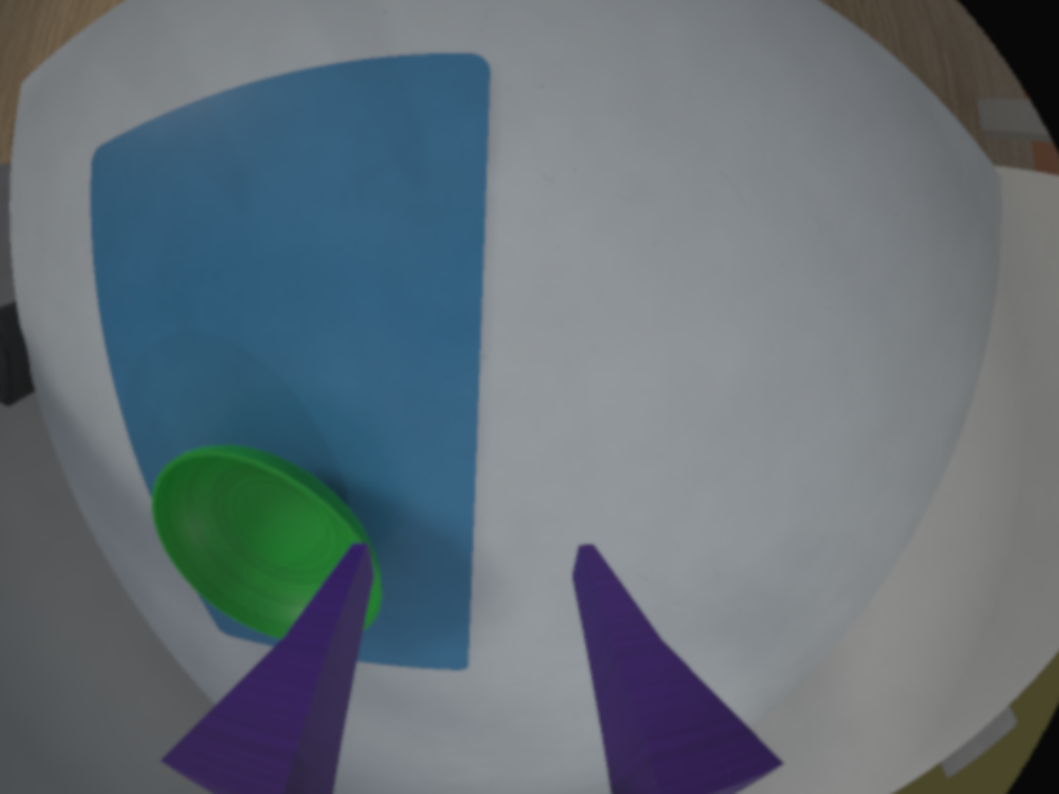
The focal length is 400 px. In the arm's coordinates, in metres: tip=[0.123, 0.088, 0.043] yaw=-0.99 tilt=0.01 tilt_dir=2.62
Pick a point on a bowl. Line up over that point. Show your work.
Bowl: pixel (254, 533)
Where the gripper would land: (476, 430)
Offset right in the image ≈ -0.149 m
Offset up in the image ≈ -0.077 m
Image right, in the arm's axes = (cos(yaw), sin(yaw)) = (cos(-0.99), sin(-0.99)) = (0.549, -0.836)
Image up, in the arm's axes = (-sin(yaw), cos(yaw)) = (0.836, 0.549)
Move = offset right × image right + offset up × image up = -0.149 × (0.549, -0.836) + (-0.077) × (0.836, 0.549) = (-0.146, 0.082) m
Goal = tip + move = (0.123, 0.088) + (-0.146, 0.082) = (-0.023, 0.170) m
Distance to move = √((-0.146)² + 0.082²) = 0.167 m
Lined up before the move (within 0.02 m)? 0.167 ≥ 0.02, so no
